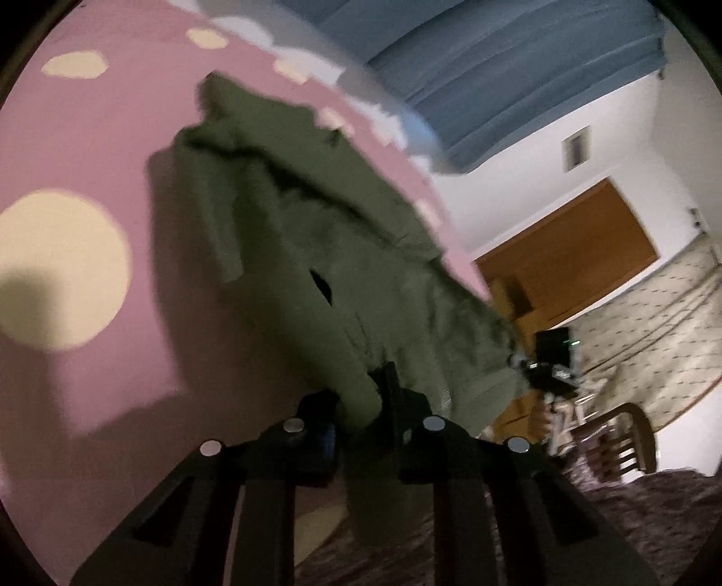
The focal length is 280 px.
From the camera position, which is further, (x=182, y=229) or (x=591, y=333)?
(x=591, y=333)

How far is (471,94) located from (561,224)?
1.634 m

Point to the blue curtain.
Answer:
[451, 68]

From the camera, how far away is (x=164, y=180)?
5.74 inches

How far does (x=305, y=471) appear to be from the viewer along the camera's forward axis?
62 mm

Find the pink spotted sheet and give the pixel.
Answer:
(90,158)

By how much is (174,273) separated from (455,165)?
1504 mm

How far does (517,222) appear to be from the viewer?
206.0 centimetres

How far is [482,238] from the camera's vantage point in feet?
7.166

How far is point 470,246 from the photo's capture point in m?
2.258

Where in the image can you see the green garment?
(307, 235)

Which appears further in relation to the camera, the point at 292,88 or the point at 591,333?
the point at 591,333

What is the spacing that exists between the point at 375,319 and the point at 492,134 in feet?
4.160

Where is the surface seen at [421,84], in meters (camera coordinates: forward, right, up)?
(0.743, 0.207, 0.772)

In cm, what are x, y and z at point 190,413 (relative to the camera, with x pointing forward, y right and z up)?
(10.4, -8.1, -5.2)

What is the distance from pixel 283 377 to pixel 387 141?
854 mm

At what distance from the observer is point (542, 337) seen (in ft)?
1.315

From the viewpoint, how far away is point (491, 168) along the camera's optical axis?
4.499 feet

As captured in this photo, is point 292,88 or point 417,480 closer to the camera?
point 417,480

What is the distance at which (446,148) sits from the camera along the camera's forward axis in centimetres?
102.5
